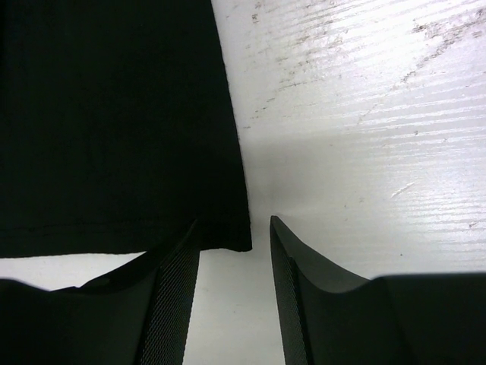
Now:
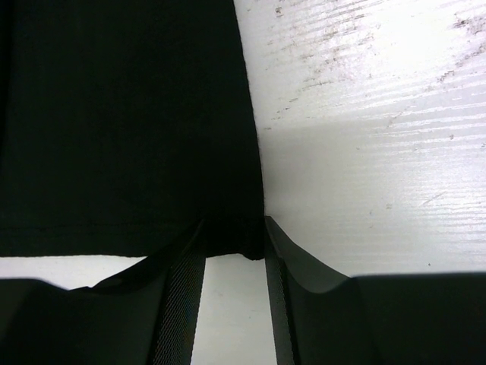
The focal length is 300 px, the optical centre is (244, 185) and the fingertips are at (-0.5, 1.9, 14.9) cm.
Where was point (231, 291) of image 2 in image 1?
[215, 286]
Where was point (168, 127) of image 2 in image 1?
[153, 127]
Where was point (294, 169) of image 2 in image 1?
[273, 166]
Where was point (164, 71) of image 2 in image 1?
[149, 74]
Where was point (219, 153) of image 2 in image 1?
[202, 151]
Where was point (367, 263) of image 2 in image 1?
[344, 255]
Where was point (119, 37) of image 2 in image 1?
[106, 42]
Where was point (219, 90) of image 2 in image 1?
[201, 91]
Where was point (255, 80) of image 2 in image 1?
[234, 81]
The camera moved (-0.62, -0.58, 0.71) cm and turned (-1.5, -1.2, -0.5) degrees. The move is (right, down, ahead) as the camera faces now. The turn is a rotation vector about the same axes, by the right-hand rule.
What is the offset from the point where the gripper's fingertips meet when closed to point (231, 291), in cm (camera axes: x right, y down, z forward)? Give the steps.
In image 1: (215, 286)
Lens distortion: small
Corrected for the turn = (215, 286) rotated by (1.5, 1.2, 0.5) degrees = (221, 277)
Disparity in y = 277 − 291 = -14 px
Pixels from centre = 277 − 185 = 92 px
Depth = (focal length × move down − pixels from centre × move ahead) / disparity = (300 × (-0.58) − 92 × 0.71) / (-14) = (-174 − 65.32) / (-14) = -239.32 / (-14) = 17.1 cm
Right of the camera = (x − centre x) × depth / focal length = (231 − 244) × 17.1 / 300 = -0.7 cm
Down from the camera = (y − centre y) × depth / focal length = (291 − 185) × 17.1 / 300 = 6.0 cm
From the fingertips = (right, down, depth) − fingertips = (-0.7, 6.0, 17.1) − (-0.5, 1.9, 14.9) = (-0.2, 4.1, 2.2) cm
Between the fingers? no
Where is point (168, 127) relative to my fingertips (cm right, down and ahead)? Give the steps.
In image 1: (153, 127)
Lens distortion: small
Corrected for the turn = (153, 127) rotated by (1.5, 1.2, 0.5) degrees = (160, 118)
Disparity in y = 118 − 127 = -9 px, too small to triangulate
Depth ≈ 15.2 cm
Right of the camera = (x − centre x) × depth / focal length = (168 − 244) × 15.2 / 300 = -3.9 cm
Down from the camera = (y − centre y) × depth / focal length = (127 − 185) × 15.2 / 300 = -2.9 cm
From the fingertips = (right, down, depth) − fingertips = (-3.9, -2.9, 15.2) − (-0.5, 1.9, 14.9) = (-3.4, -4.8, 0.3) cm
Between the fingers? no
